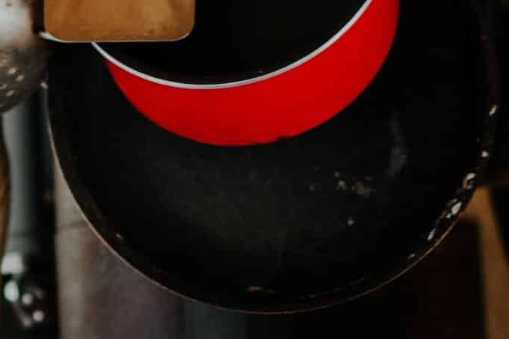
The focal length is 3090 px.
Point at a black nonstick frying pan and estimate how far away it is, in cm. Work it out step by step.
Location: (306, 179)
Opposite edges: (112, 242), (494, 54)
Span in the image = √((494 - 112)² + (242 - 54)²) = 426 px
Actual span ≈ 24.7 cm
Depth = focal length · actual span / span in the image = 3090 · 24.7 / 426 = 179.2 cm
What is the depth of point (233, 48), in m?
1.782
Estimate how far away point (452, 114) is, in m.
1.787
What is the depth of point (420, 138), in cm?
178.9
